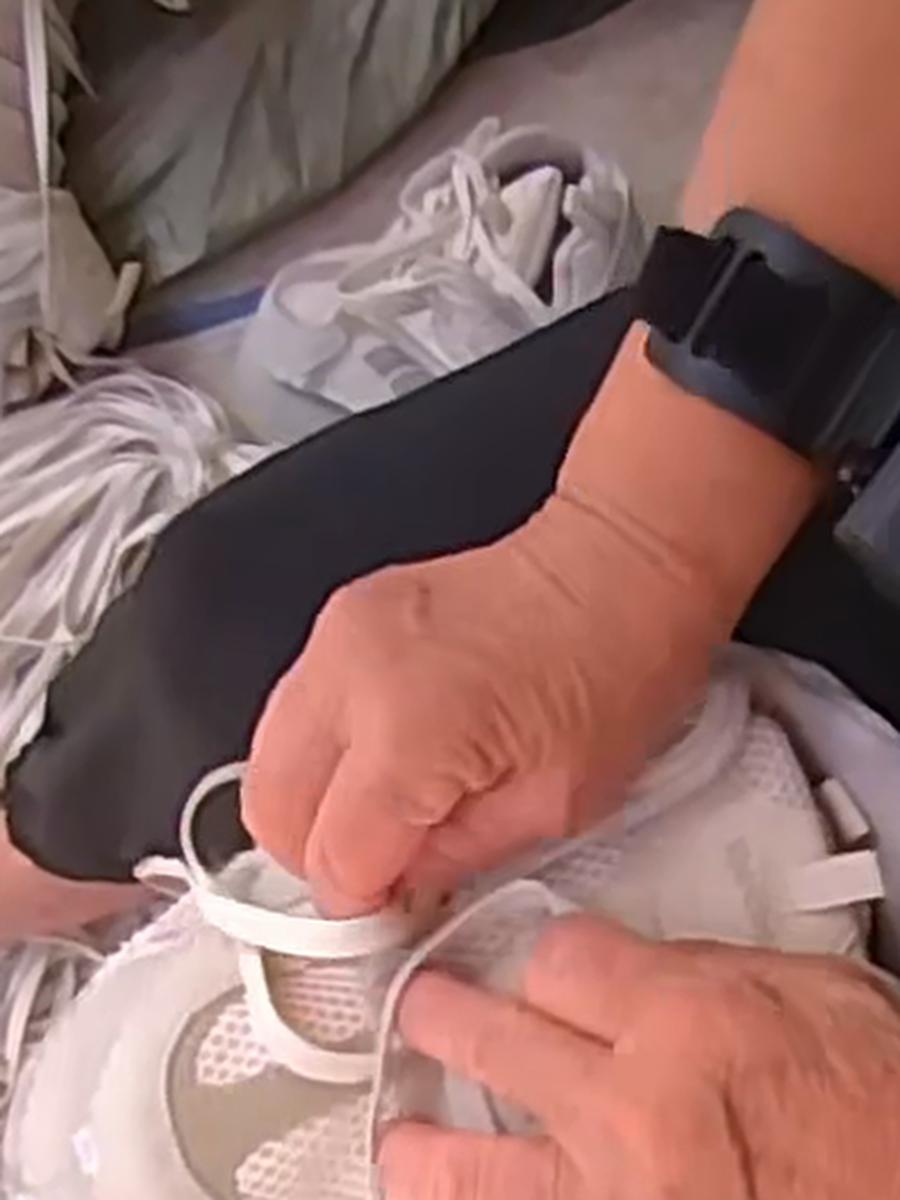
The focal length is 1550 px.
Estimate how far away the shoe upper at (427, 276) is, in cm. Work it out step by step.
Opposite edges: (247, 367), (618, 167)
True size ~ 20.6 cm
Size in pixels = sqrt((618 - 247)**2 + (367 - 167)**2) = 421 px
Distance from the camera = focal length * true size / size in pixels = 1550 * 20.6 / 421 = 75.8 cm
